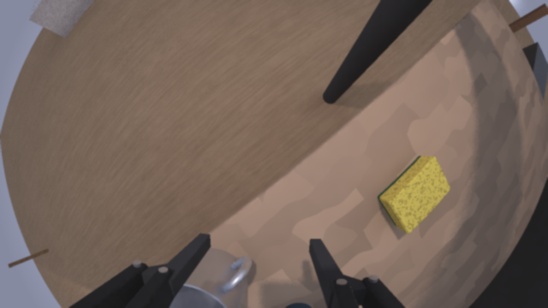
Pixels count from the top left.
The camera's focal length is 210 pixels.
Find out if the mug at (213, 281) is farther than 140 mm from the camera Yes.
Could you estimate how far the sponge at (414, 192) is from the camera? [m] 0.209 m.
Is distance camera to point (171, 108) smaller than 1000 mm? No.
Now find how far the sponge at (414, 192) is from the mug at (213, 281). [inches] 10.1 in.
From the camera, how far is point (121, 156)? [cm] 125.7 cm.
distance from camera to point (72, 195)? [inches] 51.5 in.
